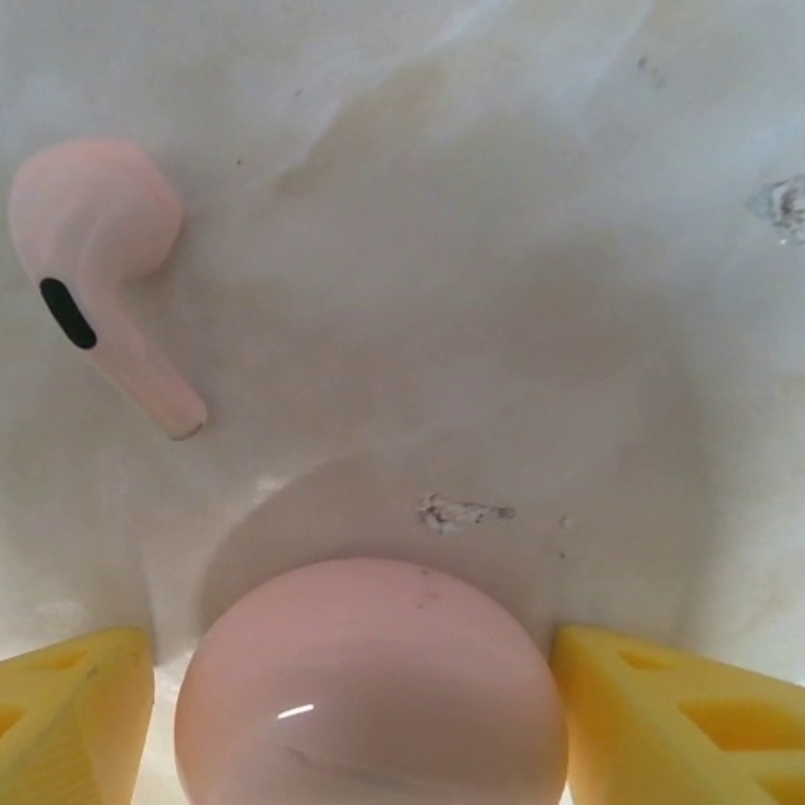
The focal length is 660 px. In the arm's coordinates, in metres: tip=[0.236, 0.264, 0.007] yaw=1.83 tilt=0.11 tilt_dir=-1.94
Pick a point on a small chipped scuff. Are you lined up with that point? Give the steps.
Small chipped scuff: at (460, 508)
Going straight down, the gripper lands at: (351, 658)
Offset right in the picture ≈ 0.014 m
Offset up in the picture ≈ 0.024 m
Picture right, in the arm's axes = (cos(yaw), sin(yaw)) = (cos(1.83), sin(1.83)) = (-0.256, 0.967)
Picture up, in the arm's axes = (-sin(yaw), cos(yaw)) = (-0.967, -0.256)
Move = offset right × picture right + offset up × picture up = 0.014 × (-0.256, 0.967) + 0.024 × (-0.967, -0.256) = (-0.027, 0.007) m
Goal = tip + move = (0.236, 0.264) + (-0.027, 0.007) = (0.209, 0.271) m
Length of the move = √((-0.027)² + 0.007²) = 0.028 m
Lined up (within 0.02 m)? 0.028 ≥ 0.02, so no
